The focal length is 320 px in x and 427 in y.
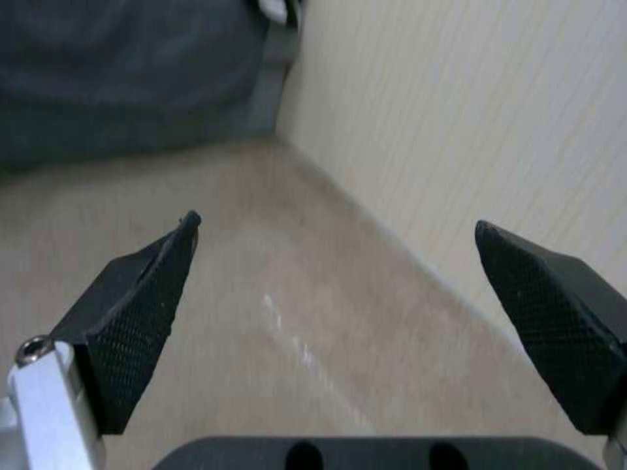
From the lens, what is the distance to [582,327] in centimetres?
7.6

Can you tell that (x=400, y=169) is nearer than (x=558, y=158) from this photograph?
No

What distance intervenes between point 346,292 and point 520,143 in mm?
393

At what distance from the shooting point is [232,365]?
16.65 inches

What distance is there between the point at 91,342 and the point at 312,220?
0.652 m

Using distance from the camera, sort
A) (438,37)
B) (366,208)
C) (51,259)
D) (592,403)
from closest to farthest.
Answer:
(592,403), (51,259), (438,37), (366,208)

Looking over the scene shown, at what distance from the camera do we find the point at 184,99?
2.139 feet

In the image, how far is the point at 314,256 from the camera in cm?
63.5

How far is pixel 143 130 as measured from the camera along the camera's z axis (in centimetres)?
64.6

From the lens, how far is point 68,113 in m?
0.522

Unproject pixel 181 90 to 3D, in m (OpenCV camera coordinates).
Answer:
(-0.267, -0.221, 0.635)

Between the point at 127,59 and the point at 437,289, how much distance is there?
686 mm

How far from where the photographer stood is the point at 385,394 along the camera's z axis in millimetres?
474

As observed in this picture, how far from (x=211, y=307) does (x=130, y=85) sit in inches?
13.29

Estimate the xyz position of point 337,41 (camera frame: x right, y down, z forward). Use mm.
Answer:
(55, -366, 790)

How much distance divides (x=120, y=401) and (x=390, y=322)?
0.548m

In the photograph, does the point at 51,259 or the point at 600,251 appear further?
the point at 600,251

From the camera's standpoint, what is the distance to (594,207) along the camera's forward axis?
1.819ft

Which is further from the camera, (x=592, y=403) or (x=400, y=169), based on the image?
(x=400, y=169)

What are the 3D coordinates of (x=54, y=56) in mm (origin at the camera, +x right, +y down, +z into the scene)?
(-381, -200, 462)

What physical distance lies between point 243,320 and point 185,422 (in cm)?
14.2

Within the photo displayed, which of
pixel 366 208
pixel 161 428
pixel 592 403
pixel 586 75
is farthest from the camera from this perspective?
pixel 366 208

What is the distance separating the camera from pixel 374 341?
539 millimetres
